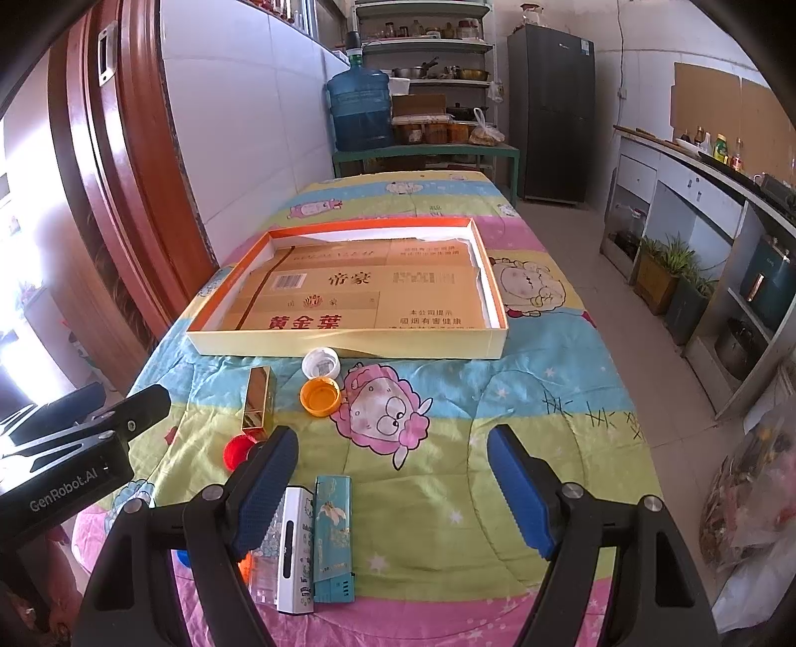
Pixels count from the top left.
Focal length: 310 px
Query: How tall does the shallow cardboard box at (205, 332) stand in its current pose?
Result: 3.2 centimeters
